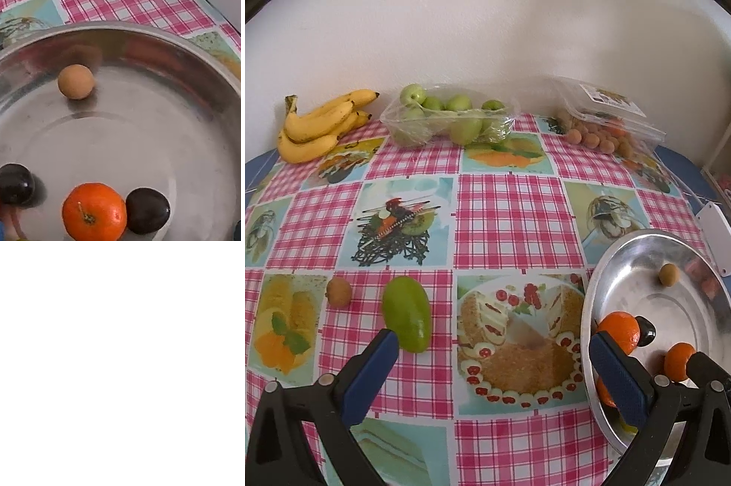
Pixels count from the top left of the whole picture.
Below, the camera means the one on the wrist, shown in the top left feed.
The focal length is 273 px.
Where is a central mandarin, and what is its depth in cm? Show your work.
Location: (94, 214)
Endpoints: (62, 219), (126, 211)
Apparent size = √((126 − 62)² + (219 − 211)²) = 64 px
True size ≈ 3.5 cm
Distance from the camera = focal length × true size / apparent size = 273 × 3.5 / 64 = 14.9 cm
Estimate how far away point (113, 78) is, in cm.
19.9
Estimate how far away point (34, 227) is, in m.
0.166
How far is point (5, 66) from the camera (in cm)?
18.3
